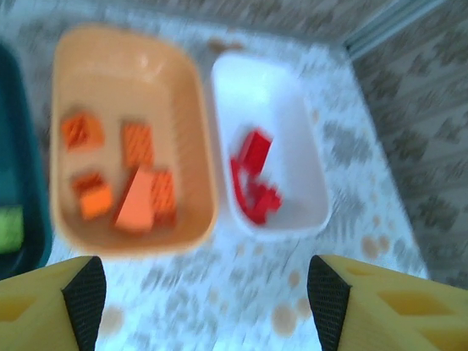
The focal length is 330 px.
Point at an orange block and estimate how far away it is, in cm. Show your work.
Pixel: (138, 147)
Opposite edges: (136, 123), (138, 166)
Apparent size = sqrt((138 - 136)^2 + (166 - 123)^2) = 43 px
True size ≈ 5.1 cm
Distance from the camera = focal length * true size / apparent size = 330 * 5.1 / 43 = 39.1 cm
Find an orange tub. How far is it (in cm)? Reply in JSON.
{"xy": [118, 75], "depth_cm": 41.4}
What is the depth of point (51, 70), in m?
0.383
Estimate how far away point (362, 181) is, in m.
0.587
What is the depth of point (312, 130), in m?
0.470
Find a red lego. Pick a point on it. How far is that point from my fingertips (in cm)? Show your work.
Where the fingertips would meet: pixel (206, 270), depth ≈ 9.4 cm
Red lego: pixel (252, 156), depth ≈ 45.0 cm
Forward = object depth - fingertip depth = 45.0 - 9.4 = 35.6 cm
Right of the fingertips ≈ 7.0 cm
Down from the fingertips ≈ -2.6 cm
Total distance = sqrt(forward^2 + right^2 + down^2) = sqrt(35.6^2 + 7.0^2 + (-2.6)^2) = 36.4 cm
